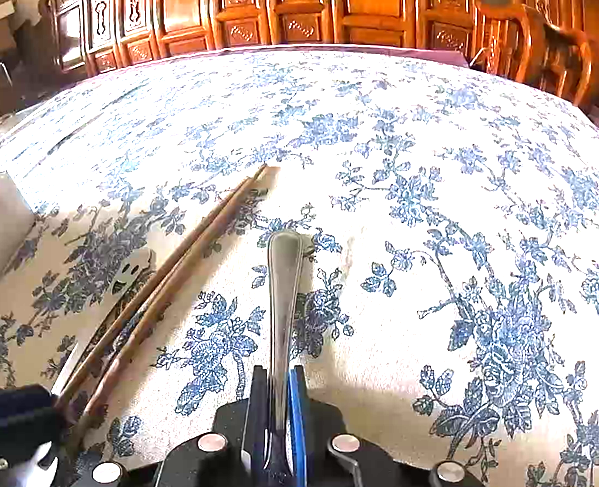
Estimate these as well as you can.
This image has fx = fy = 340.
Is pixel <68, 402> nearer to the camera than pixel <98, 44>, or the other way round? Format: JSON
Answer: {"answer": "pixel <68, 402>"}
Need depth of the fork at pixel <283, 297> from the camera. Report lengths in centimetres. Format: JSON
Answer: {"answer_cm": 14.8}
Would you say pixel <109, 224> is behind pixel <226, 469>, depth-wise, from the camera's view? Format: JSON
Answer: {"answer": true}
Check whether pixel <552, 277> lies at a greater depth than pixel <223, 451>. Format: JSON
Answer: {"answer": true}
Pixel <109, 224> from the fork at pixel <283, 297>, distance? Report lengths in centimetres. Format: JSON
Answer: {"answer_cm": 14.2}
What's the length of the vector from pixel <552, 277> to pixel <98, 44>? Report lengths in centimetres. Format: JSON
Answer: {"answer_cm": 176.2}
